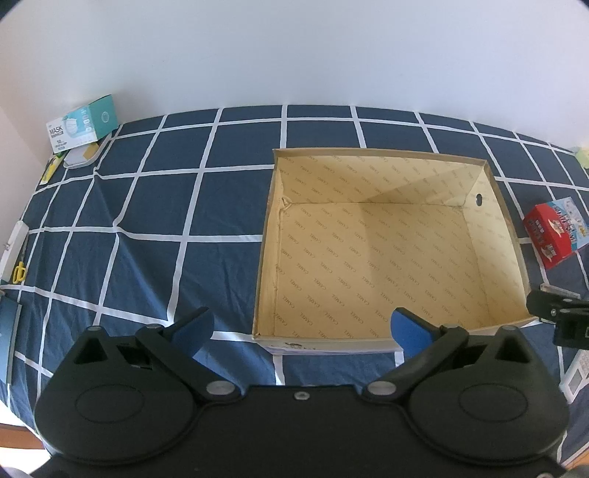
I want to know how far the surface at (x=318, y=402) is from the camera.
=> about 5.6cm
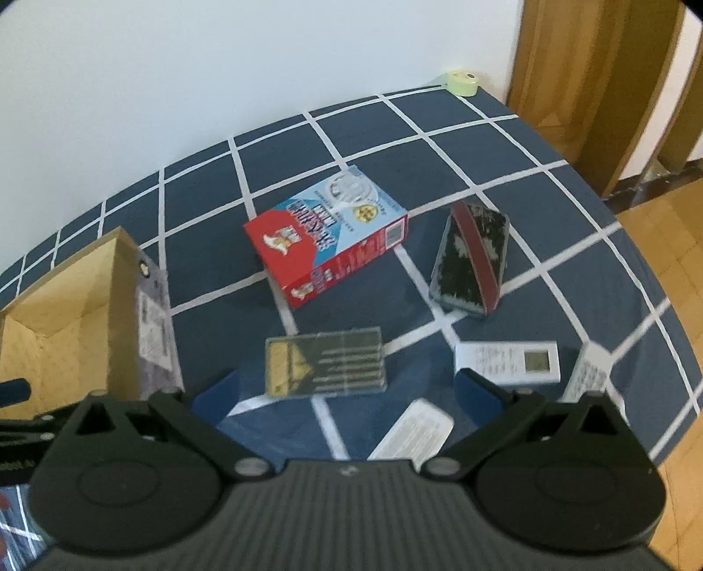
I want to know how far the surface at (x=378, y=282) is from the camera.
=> about 38.0cm
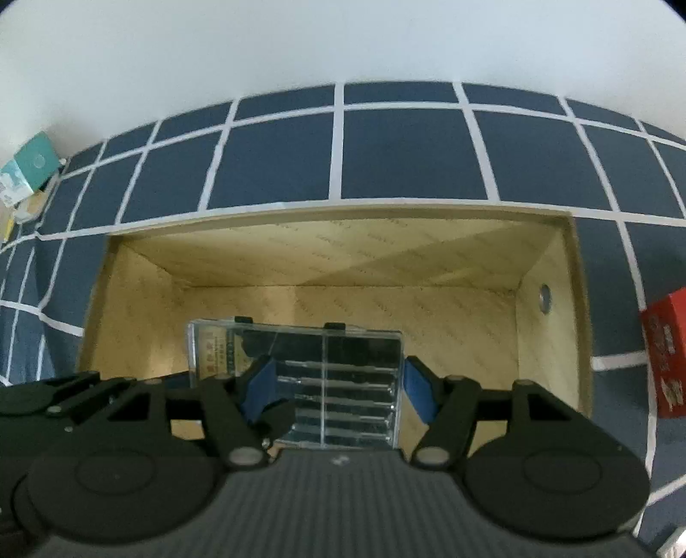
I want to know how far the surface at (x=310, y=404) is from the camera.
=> about 15.0cm
